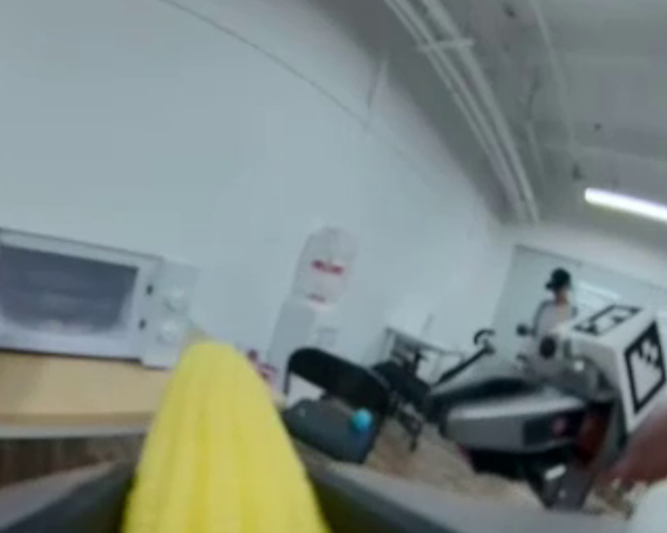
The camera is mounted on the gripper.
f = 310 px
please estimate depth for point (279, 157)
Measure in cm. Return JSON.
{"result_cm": 173.6}

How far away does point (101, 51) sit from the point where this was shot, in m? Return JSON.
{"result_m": 0.952}

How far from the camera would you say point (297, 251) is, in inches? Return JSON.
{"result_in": 77.1}

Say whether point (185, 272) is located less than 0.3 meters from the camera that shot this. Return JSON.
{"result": false}

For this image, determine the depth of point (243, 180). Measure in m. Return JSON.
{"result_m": 1.585}

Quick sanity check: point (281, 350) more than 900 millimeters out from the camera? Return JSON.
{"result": true}

